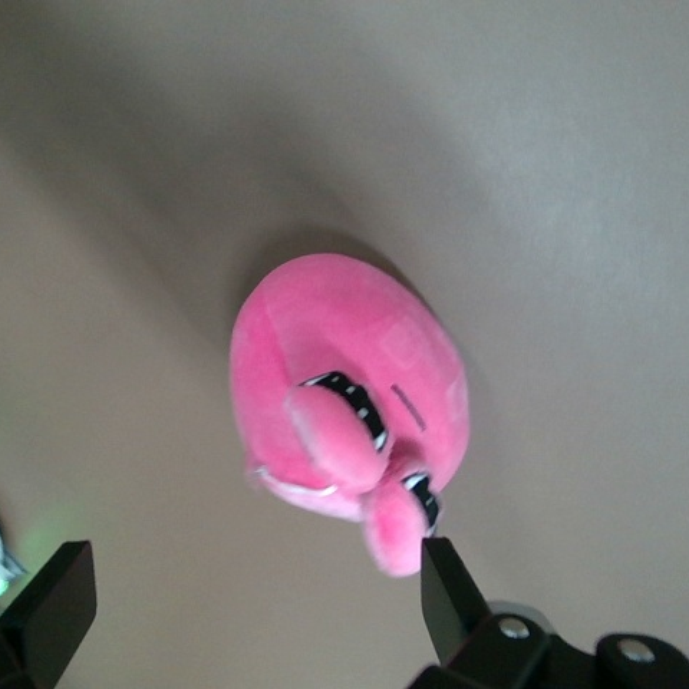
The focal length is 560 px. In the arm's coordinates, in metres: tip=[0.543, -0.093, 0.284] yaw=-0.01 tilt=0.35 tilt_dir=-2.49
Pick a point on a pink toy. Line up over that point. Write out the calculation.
Pink toy: at (350, 383)
Going straight down, the gripper lands at: (327, 412)
Error right in the image: about 0.005 m
Error up in the image: about 0.002 m
Image right, in the arm's axes = (cos(yaw), sin(yaw)) = (cos(-0.01), sin(-0.01)) = (1.000, -0.010)
Image up, in the arm's axes = (-sin(yaw), cos(yaw)) = (0.010, 1.000)
Move = error right * image right + error up * image up = 0.005 * (1.000, -0.010) + 0.002 * (0.010, 1.000) = (0.005, 0.002) m
Target = tip + move = (0.543, -0.093) + (0.005, 0.002) = (0.548, -0.091) m
Distance to move = sqrt(0.005^2 + 0.002^2) = 0.005 m
Lined up already (within 0.02 m)? 0.005 < 0.02, so yes
